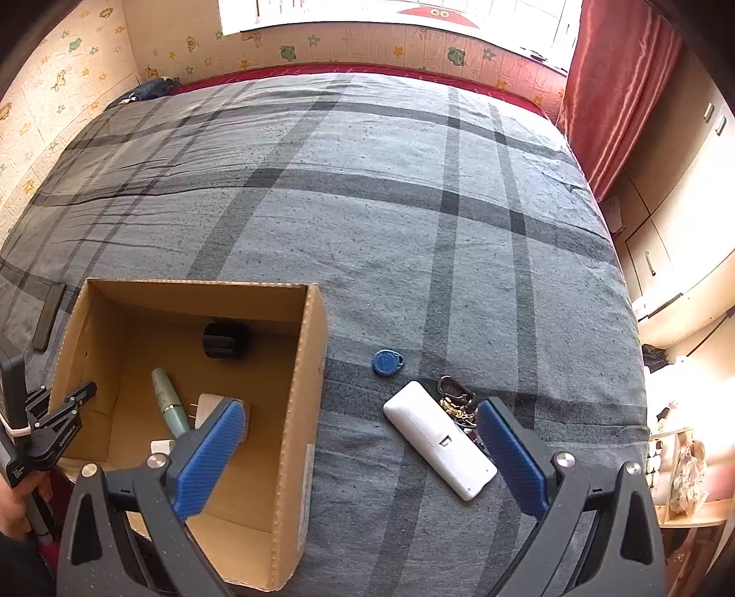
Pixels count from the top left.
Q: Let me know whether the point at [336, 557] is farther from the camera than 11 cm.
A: yes
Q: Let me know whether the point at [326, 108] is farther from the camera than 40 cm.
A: yes
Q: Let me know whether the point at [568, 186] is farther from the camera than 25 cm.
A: yes
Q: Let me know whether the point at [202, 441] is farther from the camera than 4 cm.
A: yes
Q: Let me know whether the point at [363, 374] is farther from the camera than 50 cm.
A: no
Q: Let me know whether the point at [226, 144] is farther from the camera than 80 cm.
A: no
